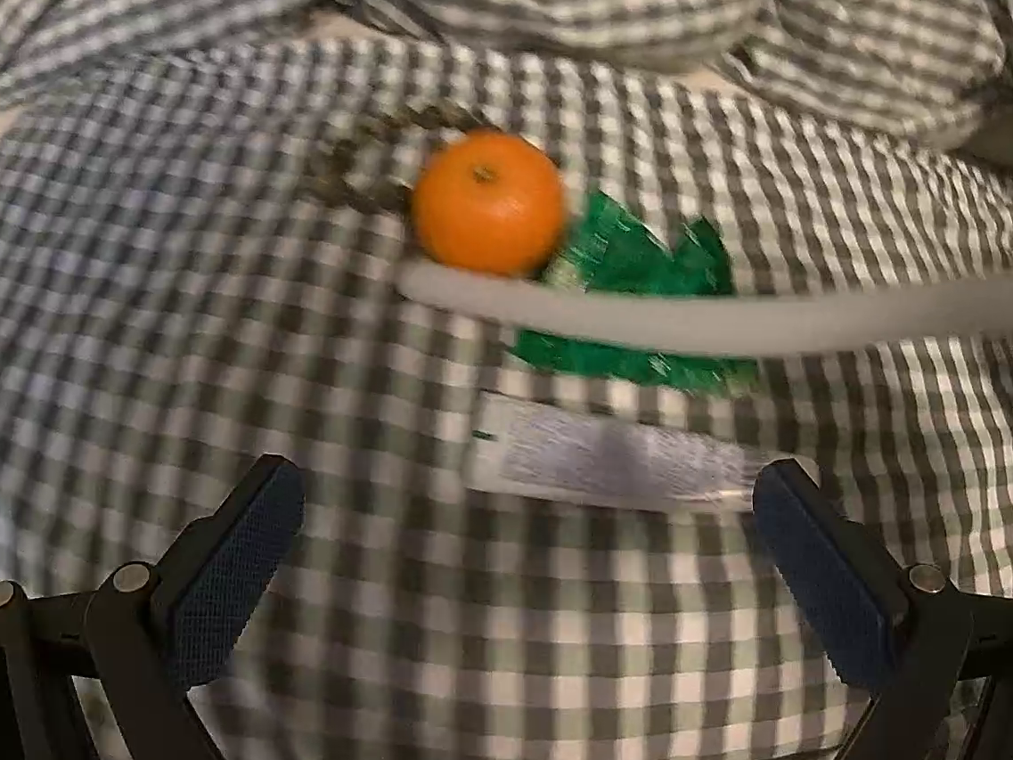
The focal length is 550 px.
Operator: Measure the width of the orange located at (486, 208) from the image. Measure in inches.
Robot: 2.2 inches
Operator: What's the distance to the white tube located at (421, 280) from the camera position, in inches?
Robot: 7.7 inches from the camera.
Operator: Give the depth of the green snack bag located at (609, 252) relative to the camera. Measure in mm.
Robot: Roughly 195 millimetres from the viewpoint.
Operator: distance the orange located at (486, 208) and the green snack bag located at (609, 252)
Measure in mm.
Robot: That's roughly 47 millimetres.
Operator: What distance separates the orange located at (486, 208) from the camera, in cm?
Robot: I'd say 18.5 centimetres.
